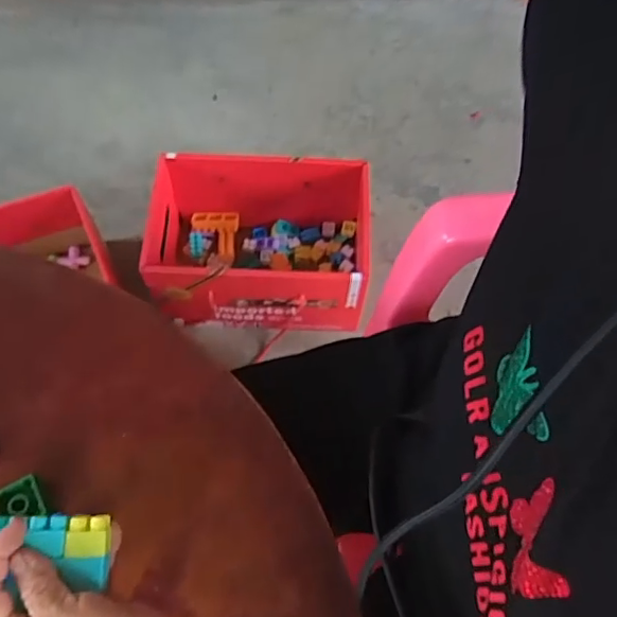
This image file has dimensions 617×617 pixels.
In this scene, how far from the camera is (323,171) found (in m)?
1.055

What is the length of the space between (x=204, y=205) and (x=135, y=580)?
81.8 centimetres

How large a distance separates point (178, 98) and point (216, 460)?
113.9 cm

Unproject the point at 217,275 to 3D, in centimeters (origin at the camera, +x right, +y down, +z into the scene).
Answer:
(-14.3, -5.3, 93.5)

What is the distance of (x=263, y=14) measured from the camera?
1.476 meters

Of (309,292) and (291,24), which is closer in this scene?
(309,292)

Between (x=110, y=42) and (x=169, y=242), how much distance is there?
2.674 ft

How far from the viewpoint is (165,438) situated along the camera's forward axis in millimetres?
463

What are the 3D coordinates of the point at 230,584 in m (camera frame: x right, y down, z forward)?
(-0.055, 0.195, 0.419)

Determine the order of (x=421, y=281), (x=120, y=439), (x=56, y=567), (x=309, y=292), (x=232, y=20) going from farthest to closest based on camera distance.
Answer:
(x=232, y=20) → (x=309, y=292) → (x=421, y=281) → (x=120, y=439) → (x=56, y=567)

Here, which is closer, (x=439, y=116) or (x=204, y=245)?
(x=204, y=245)

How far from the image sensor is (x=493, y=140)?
1.364m

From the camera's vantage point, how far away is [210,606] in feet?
1.352

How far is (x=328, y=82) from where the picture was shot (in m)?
1.400

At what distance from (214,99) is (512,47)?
72.1 cm

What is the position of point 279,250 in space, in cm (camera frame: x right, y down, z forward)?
(-5.7, -11.3, 116.1)

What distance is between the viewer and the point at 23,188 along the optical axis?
131.2cm

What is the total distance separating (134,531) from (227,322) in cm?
67.1

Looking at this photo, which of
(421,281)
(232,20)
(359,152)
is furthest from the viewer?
(232,20)

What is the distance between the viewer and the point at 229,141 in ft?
4.466

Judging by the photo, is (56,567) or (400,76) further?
(400,76)

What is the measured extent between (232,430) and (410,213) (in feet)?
2.938

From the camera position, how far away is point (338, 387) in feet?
1.744
